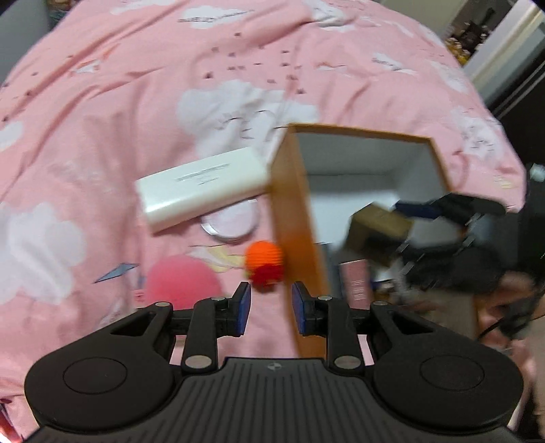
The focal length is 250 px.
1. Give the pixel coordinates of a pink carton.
(355,283)
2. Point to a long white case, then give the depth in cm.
(202,187), 28 centimetres
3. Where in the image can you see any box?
(296,238)
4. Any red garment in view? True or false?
False.
